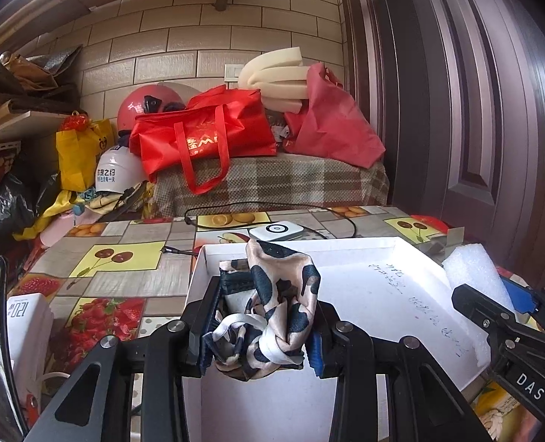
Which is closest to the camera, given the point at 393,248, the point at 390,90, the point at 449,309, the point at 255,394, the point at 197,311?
the point at 197,311

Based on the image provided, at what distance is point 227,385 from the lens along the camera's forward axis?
0.463 ft

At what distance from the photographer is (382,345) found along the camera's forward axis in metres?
0.07

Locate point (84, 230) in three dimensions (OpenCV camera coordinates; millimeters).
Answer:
(-421, 17, 391)

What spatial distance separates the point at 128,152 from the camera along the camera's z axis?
1.984 feet

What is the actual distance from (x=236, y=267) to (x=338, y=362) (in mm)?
59

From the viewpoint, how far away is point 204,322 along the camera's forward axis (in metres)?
0.07

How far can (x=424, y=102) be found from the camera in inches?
25.22

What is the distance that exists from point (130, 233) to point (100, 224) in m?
0.11

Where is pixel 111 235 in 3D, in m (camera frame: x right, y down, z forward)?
(-0.330, 0.027, 0.390)

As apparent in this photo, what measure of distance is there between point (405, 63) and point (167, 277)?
94.9 centimetres

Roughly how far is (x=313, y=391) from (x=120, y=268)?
30.9cm

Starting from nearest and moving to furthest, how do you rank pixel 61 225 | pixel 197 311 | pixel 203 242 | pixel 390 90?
pixel 197 311, pixel 203 242, pixel 61 225, pixel 390 90

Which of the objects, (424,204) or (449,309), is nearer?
(449,309)

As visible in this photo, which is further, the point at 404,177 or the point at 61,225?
the point at 404,177

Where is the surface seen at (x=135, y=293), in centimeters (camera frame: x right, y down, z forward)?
(-17.0, 9.0, 24.0)

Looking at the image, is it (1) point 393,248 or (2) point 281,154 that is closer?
(1) point 393,248

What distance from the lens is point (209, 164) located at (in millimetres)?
571

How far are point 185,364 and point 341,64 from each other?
3.970 feet

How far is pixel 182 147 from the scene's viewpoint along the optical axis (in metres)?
0.53

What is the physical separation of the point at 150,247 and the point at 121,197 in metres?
0.36

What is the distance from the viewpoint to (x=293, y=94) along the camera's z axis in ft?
2.16

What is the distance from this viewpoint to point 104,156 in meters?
0.59
